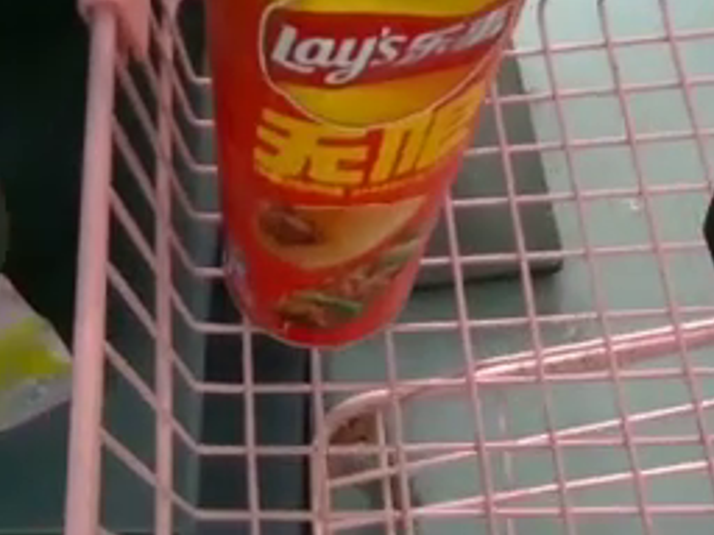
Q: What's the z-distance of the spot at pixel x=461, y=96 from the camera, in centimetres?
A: about 18.9 centimetres
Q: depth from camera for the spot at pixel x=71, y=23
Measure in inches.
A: about 19.2 inches
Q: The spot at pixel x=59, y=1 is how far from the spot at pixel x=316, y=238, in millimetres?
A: about 318 millimetres
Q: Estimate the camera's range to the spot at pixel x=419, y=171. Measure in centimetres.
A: about 20.9 centimetres
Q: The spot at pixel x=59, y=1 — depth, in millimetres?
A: about 475 millimetres
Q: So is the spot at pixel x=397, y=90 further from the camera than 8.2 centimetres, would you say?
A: yep
